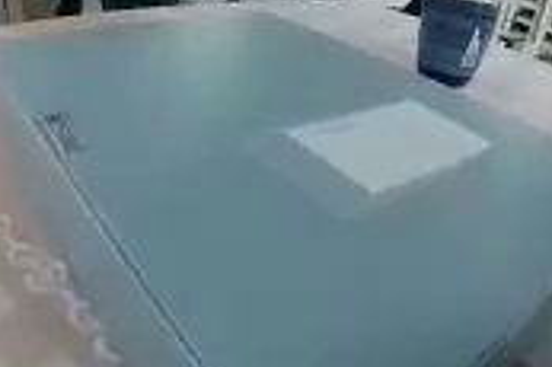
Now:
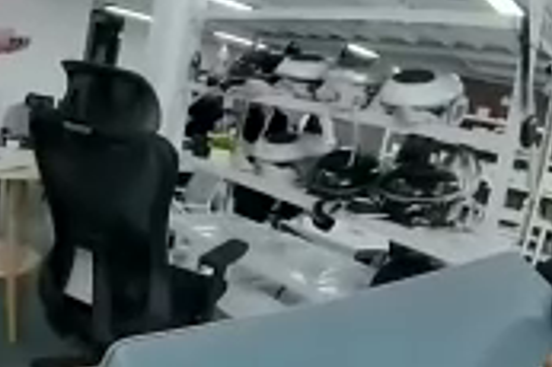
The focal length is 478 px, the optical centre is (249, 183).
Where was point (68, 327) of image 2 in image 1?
hidden
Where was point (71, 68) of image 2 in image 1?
out of view
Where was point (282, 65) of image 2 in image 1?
out of view
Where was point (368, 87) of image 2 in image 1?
out of view
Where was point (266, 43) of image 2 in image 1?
out of view
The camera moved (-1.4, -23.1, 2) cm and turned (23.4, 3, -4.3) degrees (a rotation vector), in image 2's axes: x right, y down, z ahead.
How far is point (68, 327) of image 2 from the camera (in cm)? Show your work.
In image 1: hidden, so can't triangulate
Estimated depth ≈ 133.4 cm
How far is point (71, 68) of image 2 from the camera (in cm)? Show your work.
In image 1: out of view, so can't triangulate
Estimated depth ≈ 115.3 cm
